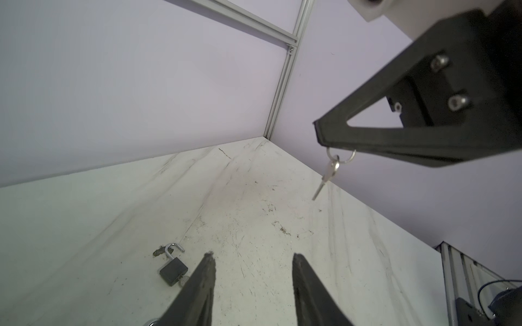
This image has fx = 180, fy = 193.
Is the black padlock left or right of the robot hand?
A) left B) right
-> A
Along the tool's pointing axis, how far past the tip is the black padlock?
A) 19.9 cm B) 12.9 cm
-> B
